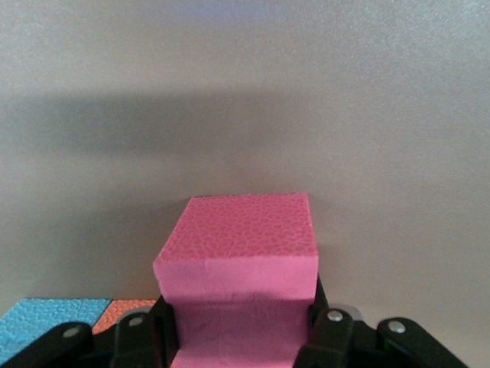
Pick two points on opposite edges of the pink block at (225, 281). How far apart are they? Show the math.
Actual span ≈ 5.6 cm
Endpoints: (159, 283), (316, 279)
Span in pixels = √((316 - 159)² + (283 - 279)²) = 157 px
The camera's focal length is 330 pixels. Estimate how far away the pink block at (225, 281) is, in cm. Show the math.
Distance = focal length × actual span / span in pixels = 330 × 5.6 / 157 = 11.8 cm
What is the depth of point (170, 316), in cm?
12.2
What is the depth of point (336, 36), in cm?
14.5
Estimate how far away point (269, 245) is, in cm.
12.2
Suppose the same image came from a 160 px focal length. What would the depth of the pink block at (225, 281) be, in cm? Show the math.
Distance = focal length × actual span / span in pixels = 160 × 5.6 / 157 = 5.7 cm
